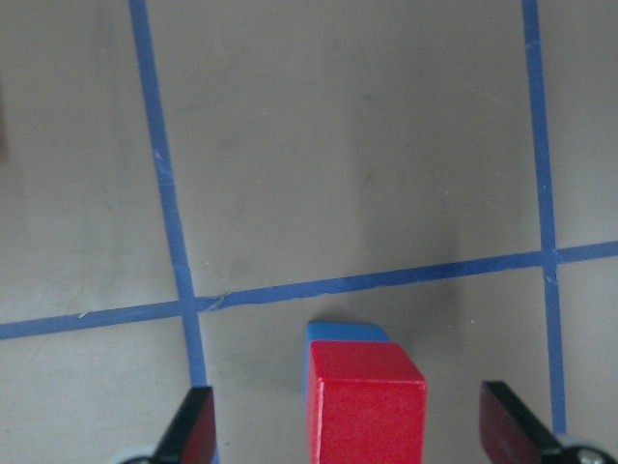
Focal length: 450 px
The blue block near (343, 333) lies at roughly 0.27m from the camera.
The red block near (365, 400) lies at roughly 0.20m from the camera.
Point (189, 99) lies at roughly 0.27m from the camera.
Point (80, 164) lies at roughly 0.27m from the camera.
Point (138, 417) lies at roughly 0.29m from the camera.
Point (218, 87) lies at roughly 0.27m from the camera.
